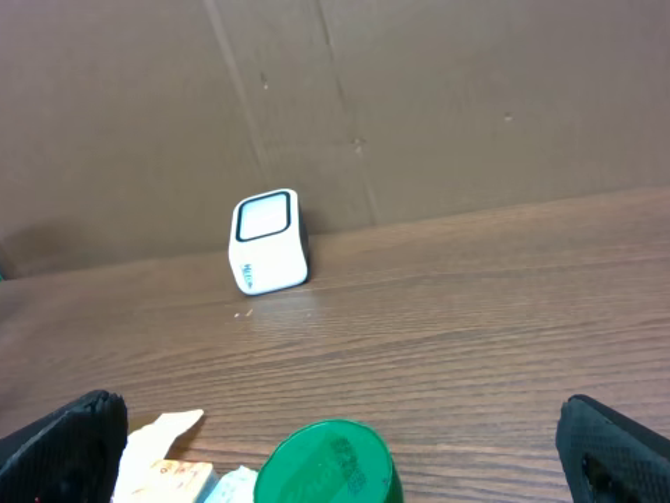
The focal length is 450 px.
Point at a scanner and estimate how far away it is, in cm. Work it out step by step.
Pixel: (271, 242)
Edges: (228, 250), (303, 235)
Apparent span = √((303 − 228)² + (250 − 235)²) = 76 px
Physical span ≈ 9.5 cm
Distance from the camera = focal length × physical span / apparent span = 450 × 9.5 / 76 = 56.2 cm
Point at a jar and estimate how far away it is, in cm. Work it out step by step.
Pixel: (327, 468)
Edges: (267, 461), (394, 461)
Apparent span = 394 − 267 = 127 px
Physical span ≈ 6.3 cm
Distance from the camera = focal length × physical span / apparent span = 450 × 6.3 / 127 = 22.3 cm
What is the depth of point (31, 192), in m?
0.807
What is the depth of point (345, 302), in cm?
49.3
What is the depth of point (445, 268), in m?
0.501
